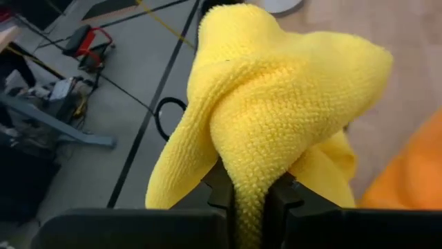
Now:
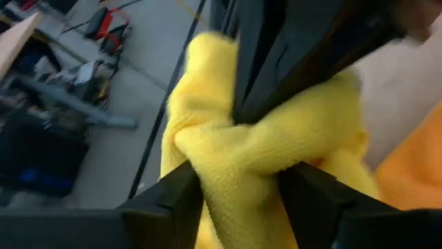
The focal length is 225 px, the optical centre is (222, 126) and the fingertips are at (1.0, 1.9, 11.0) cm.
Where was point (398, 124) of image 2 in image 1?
[382, 150]
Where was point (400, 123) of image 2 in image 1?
[383, 149]
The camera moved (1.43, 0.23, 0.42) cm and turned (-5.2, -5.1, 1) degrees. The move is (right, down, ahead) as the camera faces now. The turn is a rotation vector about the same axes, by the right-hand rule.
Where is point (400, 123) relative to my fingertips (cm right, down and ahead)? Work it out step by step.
In image 1: (383, 149)
Lens distortion: small, but the shift is too small to rely on once the turn is undone
Depth by eye ≈ 19.7 cm
Right of the camera ≈ 15.8 cm
Down from the camera ≈ -0.3 cm
Offset = (right, down, depth) - fingertips = (15.8, -0.3, 19.7) - (1.0, 1.9, 11.0) = (14.8, -2.2, 8.7) cm
Between the fingers? no
